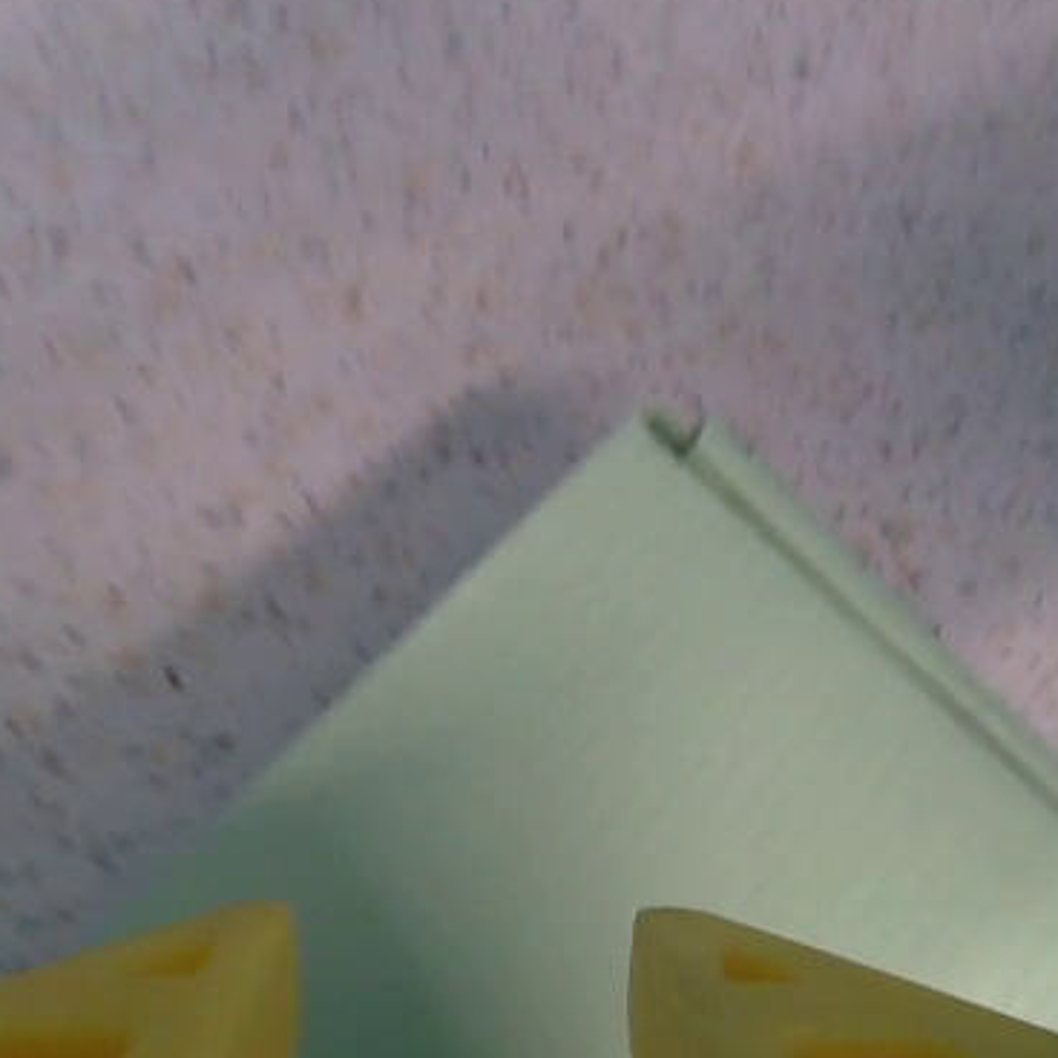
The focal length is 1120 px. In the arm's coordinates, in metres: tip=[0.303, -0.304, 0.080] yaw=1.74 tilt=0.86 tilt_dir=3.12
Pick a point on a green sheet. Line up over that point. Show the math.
Green sheet: at (668, 705)
Spot straight below the gripper: (410, 968)
Error right in the image ≈ 0.029 m
Error up in the image ≈ 0.029 m
Image right, in the arm's axes = (cos(yaw), sin(yaw)) = (cos(1.74), sin(1.74)) = (-0.168, 0.986)
Image up, in the arm's axes = (-sin(yaw), cos(yaw)) = (-0.986, -0.168)
Move = error right * image right + error up * image up = 0.029 * (-0.168, 0.986) + 0.029 * (-0.986, -0.168) = (-0.033, 0.024) m
Target = tip + move = (0.303, -0.304) + (-0.033, 0.024) = (0.270, -0.280) m
Length of the move = sqrt((-0.033)^2 + 0.024^2) = 0.041 m
Lined up before the move (within 0.02 m)? 0.041 >= 0.02, so no
